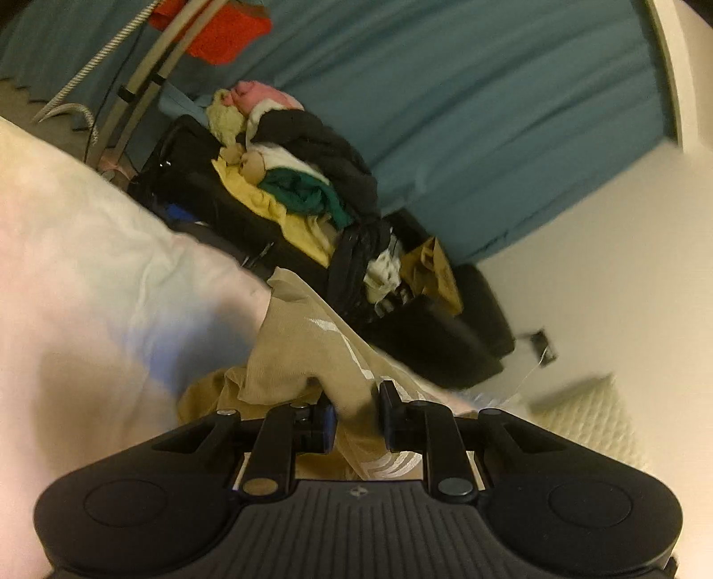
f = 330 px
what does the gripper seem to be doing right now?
it seems to be picking up or handling a piece of tan cloth.
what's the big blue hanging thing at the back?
it's a curtain.
What distance is the red cloth at (214, 30) from the camera at?
65.2 cm
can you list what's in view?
there's a black gripper, a tan cloth with white markings, a pale bed-like surface, a pile of colorful clothes in a black case, a blue curtain, a red cloth, metal poles and a white wall.
